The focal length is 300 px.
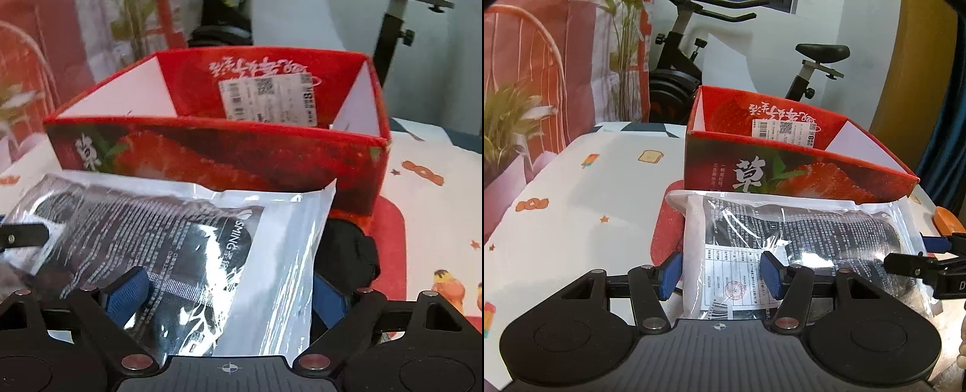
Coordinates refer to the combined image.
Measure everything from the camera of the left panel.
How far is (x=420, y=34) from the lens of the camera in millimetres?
885

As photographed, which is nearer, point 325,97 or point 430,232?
point 430,232

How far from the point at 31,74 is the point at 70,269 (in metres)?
0.52

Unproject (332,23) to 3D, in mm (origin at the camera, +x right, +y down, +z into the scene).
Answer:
(341, -625, 935)

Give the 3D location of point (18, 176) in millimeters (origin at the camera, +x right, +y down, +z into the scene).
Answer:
(-389, -36, 425)

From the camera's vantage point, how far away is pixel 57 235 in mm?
174

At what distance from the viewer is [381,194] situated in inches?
12.40

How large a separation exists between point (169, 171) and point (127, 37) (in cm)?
62.8

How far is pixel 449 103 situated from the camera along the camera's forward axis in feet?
2.79

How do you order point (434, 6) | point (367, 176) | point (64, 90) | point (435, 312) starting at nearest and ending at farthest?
point (435, 312)
point (367, 176)
point (64, 90)
point (434, 6)

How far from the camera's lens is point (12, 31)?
0.38m

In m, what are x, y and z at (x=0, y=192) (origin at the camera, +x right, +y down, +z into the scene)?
(-0.409, -0.009, 0.395)

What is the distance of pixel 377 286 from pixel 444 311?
17.2 cm

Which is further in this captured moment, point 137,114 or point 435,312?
point 137,114

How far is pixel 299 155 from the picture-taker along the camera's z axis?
184mm

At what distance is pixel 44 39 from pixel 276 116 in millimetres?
490

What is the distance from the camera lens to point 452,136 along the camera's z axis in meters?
0.41

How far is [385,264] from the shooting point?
9.64 inches

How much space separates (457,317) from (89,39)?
754 millimetres

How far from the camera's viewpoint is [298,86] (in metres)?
0.37

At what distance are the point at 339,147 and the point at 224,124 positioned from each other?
0.239 feet

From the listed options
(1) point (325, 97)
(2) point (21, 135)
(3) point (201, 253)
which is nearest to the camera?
(3) point (201, 253)

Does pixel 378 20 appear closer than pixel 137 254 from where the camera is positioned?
No
